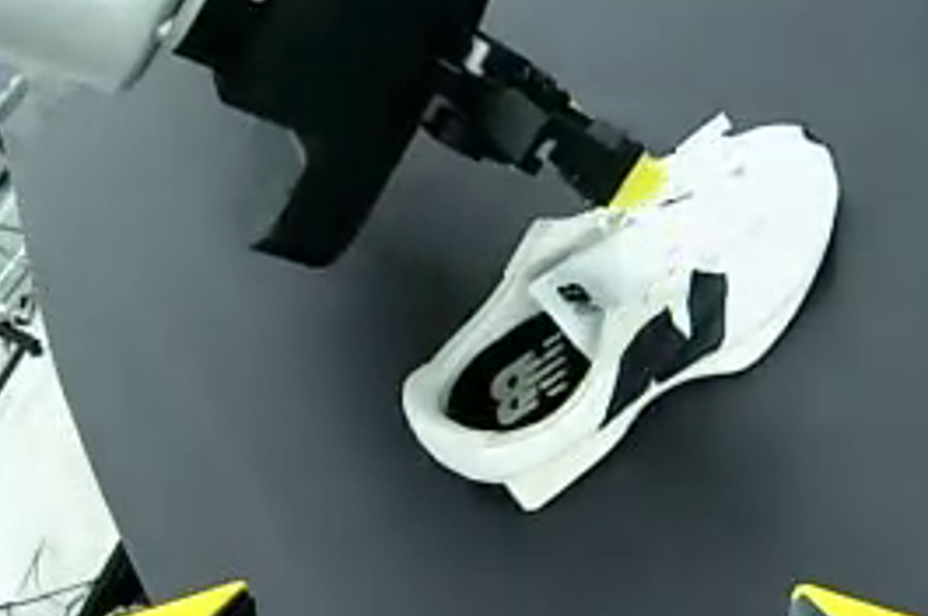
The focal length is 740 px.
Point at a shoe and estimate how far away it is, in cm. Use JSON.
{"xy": [618, 309], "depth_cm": 38.5}
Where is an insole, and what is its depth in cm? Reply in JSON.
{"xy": [516, 383], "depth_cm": 42.3}
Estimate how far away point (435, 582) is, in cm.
44.4
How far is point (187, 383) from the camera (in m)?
0.564
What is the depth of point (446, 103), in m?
0.223
